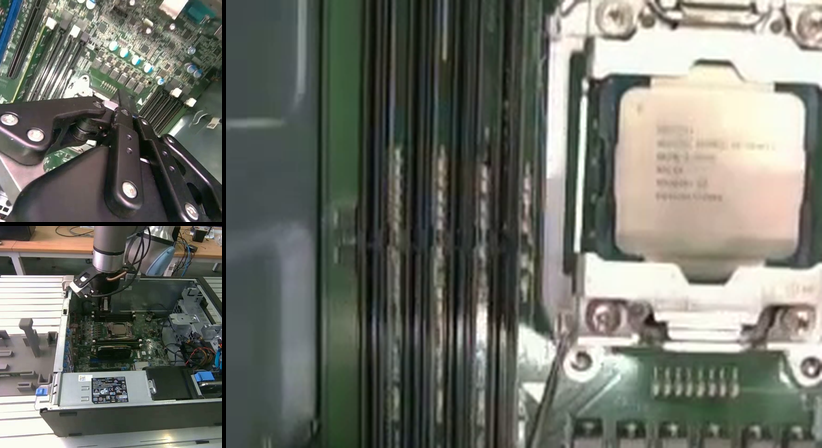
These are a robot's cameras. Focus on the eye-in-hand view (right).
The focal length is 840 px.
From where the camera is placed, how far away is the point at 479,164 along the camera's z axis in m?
0.203

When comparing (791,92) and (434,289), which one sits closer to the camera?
(791,92)

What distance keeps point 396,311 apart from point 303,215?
31 mm

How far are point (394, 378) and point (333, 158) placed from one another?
5.5 cm

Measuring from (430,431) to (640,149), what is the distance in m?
0.086

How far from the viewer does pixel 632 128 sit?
0.628 ft

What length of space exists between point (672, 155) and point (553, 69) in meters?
0.035

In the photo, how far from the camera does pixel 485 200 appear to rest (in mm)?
204

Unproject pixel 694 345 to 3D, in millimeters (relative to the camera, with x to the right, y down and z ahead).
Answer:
(41, 29, 201)

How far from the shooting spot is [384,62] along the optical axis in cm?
19.9

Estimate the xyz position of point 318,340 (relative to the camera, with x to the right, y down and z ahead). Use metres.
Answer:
(-0.049, 0.028, 0.216)

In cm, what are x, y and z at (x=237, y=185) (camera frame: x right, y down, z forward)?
(-5.5, -0.8, 17.4)

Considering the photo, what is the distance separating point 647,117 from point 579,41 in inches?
0.96

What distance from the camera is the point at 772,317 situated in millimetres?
197

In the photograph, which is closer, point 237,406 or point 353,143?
point 237,406

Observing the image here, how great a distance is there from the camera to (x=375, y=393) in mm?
214

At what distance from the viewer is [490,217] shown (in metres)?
0.205

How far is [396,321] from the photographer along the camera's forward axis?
21.1 centimetres

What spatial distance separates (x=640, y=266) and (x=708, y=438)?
0.046 meters

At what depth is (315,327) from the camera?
0.216 metres
